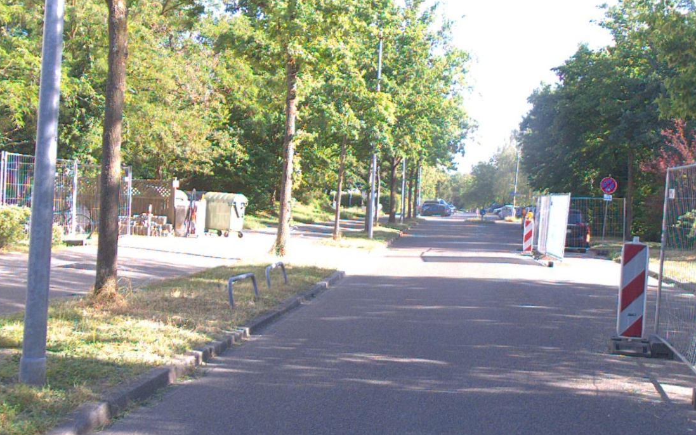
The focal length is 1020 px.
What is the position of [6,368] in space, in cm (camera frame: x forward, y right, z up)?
(838, -280, -118)

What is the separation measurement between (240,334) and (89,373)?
3.39 m

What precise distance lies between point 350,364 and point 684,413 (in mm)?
3326

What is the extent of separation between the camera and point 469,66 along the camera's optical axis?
7133 cm

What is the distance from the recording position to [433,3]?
230ft

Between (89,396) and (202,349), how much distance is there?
2.69m

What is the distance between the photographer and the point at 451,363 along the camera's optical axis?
1026 cm

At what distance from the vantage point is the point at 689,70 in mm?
17226

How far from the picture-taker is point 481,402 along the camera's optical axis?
320 inches

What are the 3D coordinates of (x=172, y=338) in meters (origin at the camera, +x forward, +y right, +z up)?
(10.50, -1.80, -1.18)

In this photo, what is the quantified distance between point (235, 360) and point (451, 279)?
467 inches

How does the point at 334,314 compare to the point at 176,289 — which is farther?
the point at 176,289

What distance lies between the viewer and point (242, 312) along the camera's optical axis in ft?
43.0

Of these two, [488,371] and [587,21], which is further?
[587,21]

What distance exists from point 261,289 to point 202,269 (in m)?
3.57

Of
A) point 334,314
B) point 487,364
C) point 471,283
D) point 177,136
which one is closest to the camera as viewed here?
point 487,364

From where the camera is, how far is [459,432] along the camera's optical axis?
279 inches

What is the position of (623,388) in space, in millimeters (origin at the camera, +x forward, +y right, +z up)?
(8987, 2405, -1422)

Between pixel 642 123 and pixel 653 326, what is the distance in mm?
33457

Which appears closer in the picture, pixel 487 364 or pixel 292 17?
pixel 487 364

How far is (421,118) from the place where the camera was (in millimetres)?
55899

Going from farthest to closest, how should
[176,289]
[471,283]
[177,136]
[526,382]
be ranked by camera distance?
[177,136]
[471,283]
[176,289]
[526,382]

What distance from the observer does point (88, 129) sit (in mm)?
34963
